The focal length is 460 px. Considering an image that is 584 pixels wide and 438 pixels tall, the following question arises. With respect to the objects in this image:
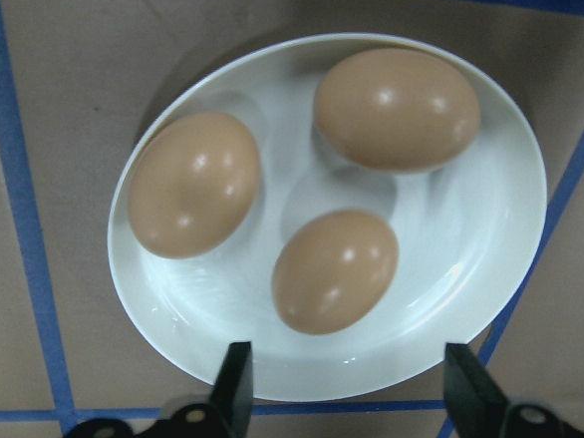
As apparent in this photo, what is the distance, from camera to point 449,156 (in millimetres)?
163

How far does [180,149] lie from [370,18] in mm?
83

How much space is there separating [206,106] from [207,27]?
27mm

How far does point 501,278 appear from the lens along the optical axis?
223 millimetres

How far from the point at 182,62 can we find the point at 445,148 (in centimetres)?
9.9

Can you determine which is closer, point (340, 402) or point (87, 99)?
point (87, 99)

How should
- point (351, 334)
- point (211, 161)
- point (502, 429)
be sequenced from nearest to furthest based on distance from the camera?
point (502, 429) → point (211, 161) → point (351, 334)

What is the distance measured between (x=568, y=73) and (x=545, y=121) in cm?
2.1

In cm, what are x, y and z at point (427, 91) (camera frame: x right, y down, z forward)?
(4.4, -4.2, 15.0)

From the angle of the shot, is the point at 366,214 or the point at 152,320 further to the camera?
the point at 152,320

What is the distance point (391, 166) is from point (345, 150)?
1.7cm

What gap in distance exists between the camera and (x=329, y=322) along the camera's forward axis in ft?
0.625

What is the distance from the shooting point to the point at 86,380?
25.1 centimetres

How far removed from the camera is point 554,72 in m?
0.185

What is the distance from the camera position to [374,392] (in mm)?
285

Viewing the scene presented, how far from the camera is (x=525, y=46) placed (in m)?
0.178

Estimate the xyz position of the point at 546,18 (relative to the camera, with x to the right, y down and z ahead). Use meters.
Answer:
(0.097, -0.077, 0.173)

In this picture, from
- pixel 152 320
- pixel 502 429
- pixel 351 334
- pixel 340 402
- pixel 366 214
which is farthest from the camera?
pixel 340 402

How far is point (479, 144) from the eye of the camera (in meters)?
0.192

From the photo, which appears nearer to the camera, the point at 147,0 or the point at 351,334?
the point at 147,0

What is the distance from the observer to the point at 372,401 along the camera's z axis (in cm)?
28.9

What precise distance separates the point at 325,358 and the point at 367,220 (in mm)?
107

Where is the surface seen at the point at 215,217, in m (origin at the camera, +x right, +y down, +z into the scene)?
(-0.026, -0.001, 0.161)
